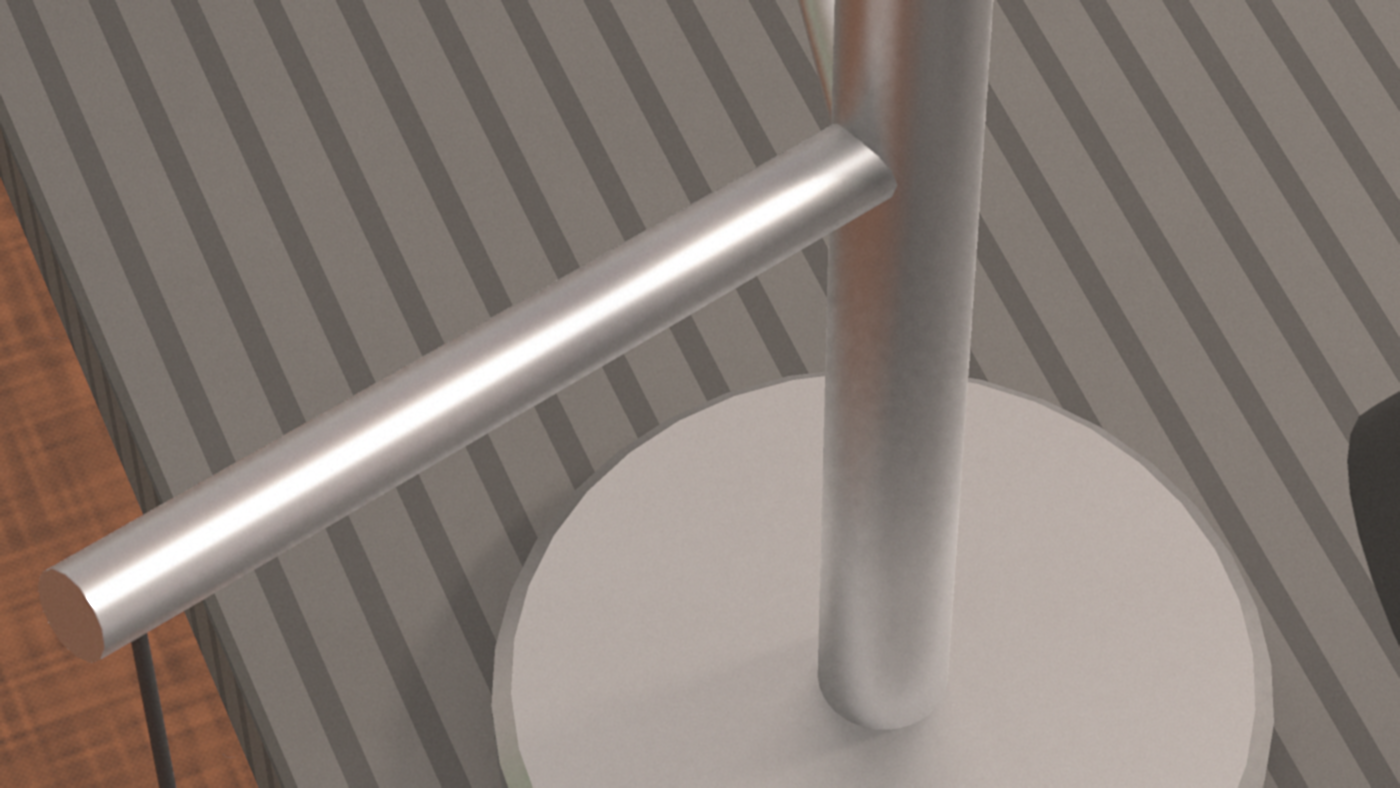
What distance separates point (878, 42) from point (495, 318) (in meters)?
0.058

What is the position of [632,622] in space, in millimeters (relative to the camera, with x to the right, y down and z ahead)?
(-10, 34, 713)

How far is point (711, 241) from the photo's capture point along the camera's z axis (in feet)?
1.891

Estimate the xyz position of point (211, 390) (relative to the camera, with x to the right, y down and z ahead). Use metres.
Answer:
(-0.078, -0.001, 0.755)

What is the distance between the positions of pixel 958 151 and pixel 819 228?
2.1 centimetres

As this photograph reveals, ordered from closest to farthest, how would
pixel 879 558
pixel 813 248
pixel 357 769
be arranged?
pixel 879 558 → pixel 357 769 → pixel 813 248

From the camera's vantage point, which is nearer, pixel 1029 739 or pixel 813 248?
pixel 1029 739

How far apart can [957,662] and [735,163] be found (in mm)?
112

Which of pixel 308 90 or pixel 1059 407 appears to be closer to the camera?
pixel 1059 407

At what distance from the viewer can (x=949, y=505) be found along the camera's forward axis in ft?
2.168

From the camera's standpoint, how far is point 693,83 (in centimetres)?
79.1

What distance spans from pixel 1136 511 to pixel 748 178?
15.7 centimetres

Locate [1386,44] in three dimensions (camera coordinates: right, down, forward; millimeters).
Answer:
(115, -58, 795)

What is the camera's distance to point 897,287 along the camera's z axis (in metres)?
0.613

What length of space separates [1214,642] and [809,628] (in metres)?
0.060

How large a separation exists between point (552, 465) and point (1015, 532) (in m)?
0.076

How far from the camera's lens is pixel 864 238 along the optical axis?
1.992 ft

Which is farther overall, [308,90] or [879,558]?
[308,90]

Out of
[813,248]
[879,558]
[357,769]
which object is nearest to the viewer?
[879,558]

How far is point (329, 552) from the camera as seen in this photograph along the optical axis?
0.737 meters

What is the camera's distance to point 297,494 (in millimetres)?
539

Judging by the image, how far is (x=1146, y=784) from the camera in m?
0.696

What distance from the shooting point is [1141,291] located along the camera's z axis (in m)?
0.765
